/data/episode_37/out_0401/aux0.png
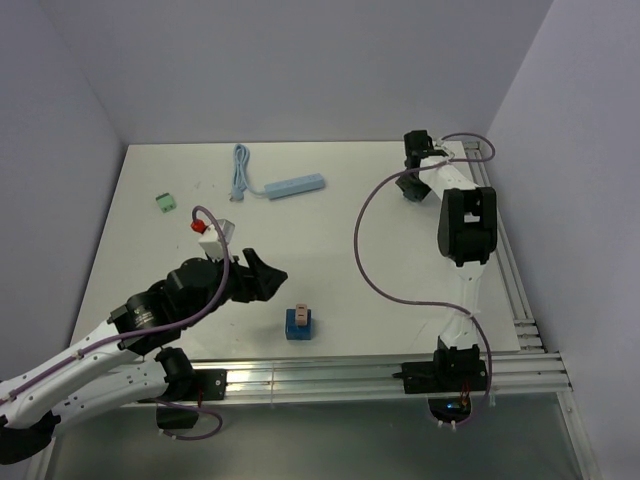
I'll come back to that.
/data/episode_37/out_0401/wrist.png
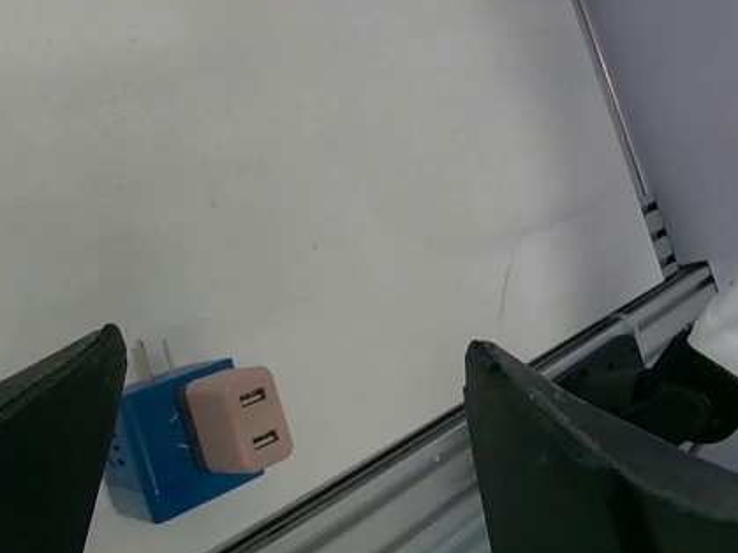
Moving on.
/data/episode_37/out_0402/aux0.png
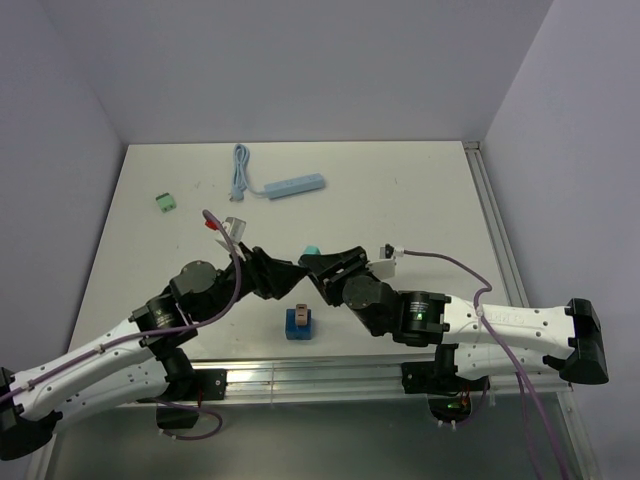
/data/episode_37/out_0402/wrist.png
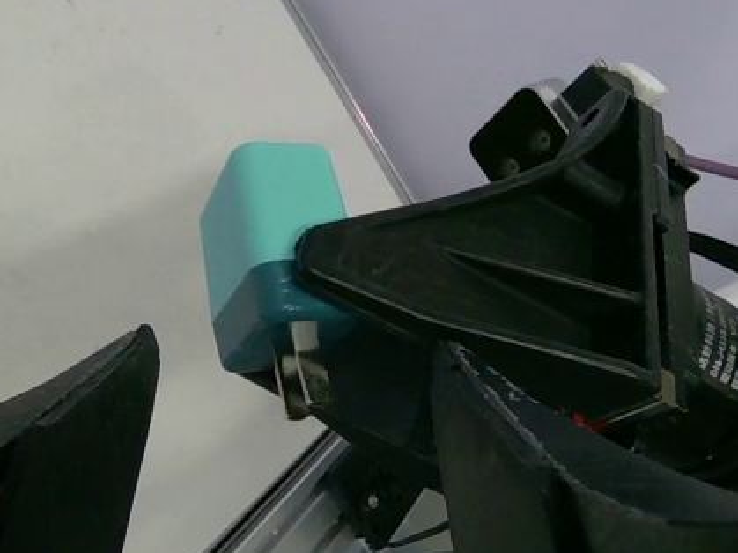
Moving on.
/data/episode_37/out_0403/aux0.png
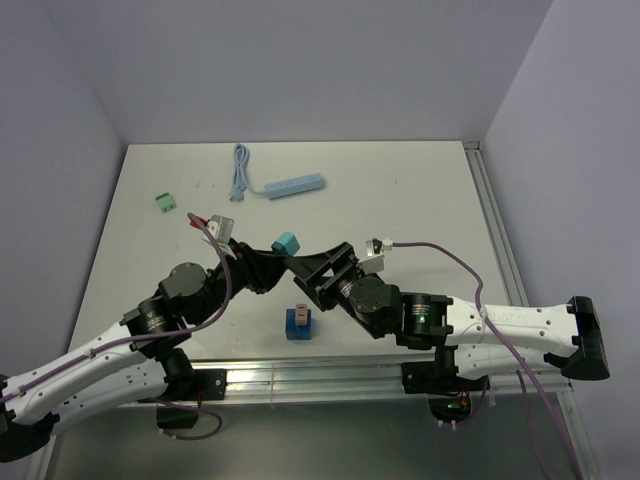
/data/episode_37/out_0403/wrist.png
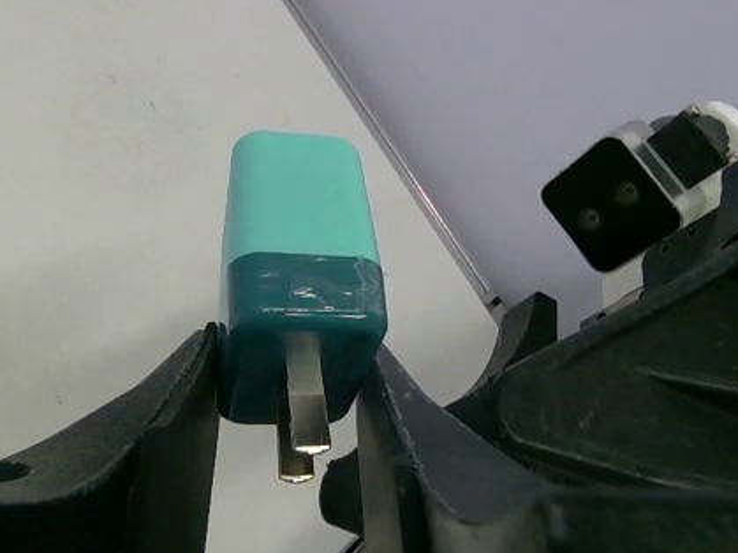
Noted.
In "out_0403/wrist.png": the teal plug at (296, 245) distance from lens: 0.12 m
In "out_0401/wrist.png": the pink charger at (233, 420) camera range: 0.28 m
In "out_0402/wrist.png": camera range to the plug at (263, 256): 0.15 m
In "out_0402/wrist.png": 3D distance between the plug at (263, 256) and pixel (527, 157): 0.16 m
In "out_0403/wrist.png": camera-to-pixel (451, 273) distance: 0.74 m
